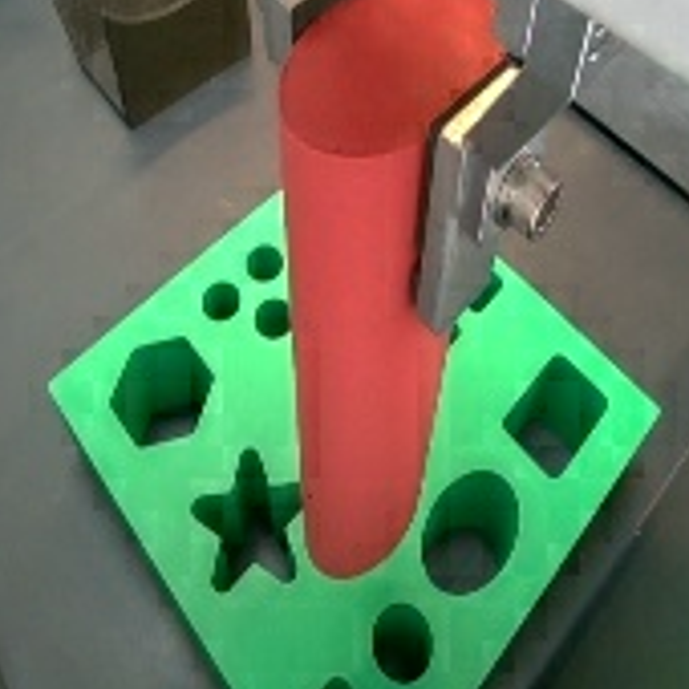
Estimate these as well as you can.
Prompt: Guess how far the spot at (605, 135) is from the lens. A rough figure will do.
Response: 50 centimeters

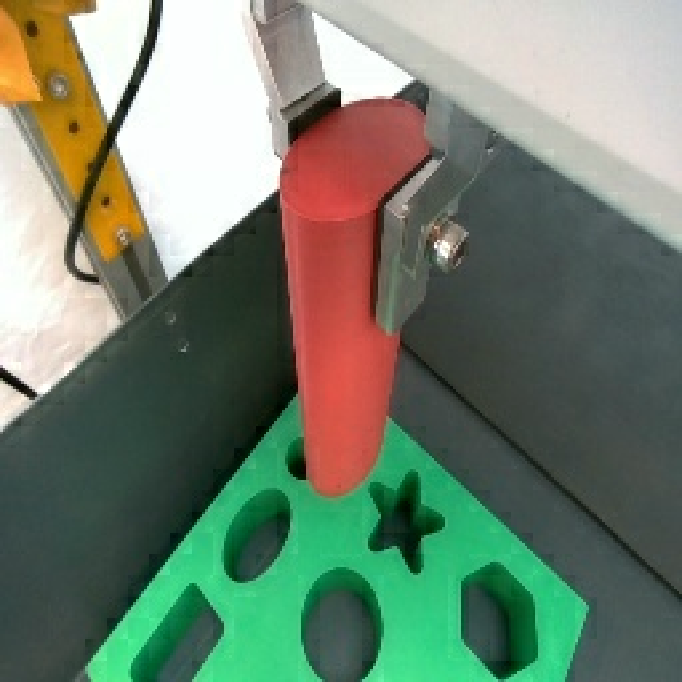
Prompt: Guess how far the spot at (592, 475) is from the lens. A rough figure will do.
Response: 34 centimeters

